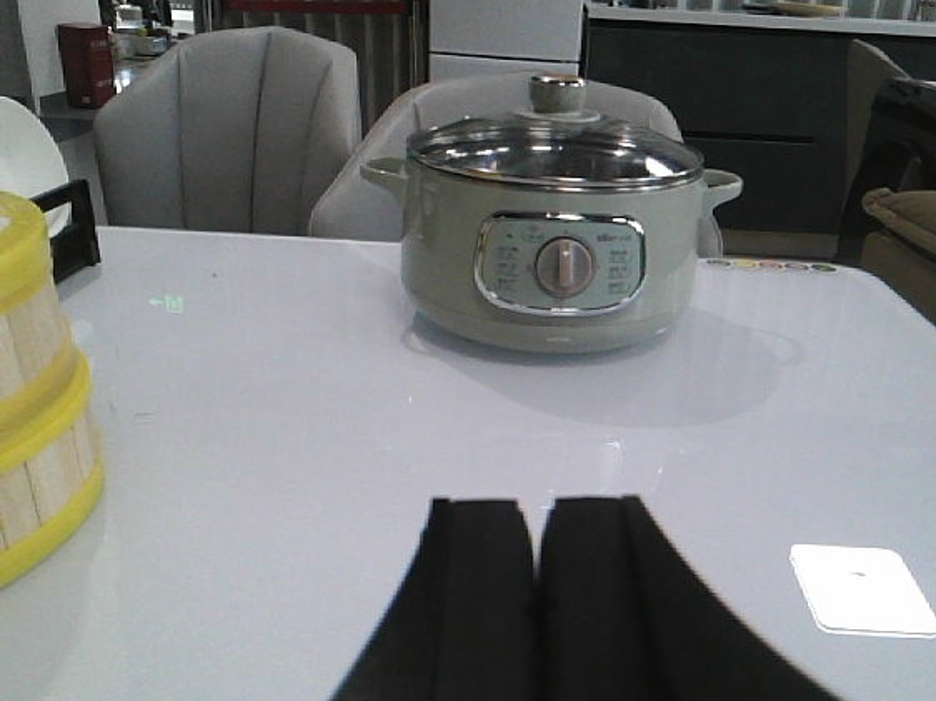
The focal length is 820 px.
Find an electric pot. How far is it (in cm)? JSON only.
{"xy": [557, 218], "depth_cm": 55.9}
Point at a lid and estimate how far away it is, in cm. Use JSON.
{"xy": [560, 124], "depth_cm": 63.5}
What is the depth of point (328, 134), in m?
1.40
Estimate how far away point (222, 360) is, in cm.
60.1
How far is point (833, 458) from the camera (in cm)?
51.5
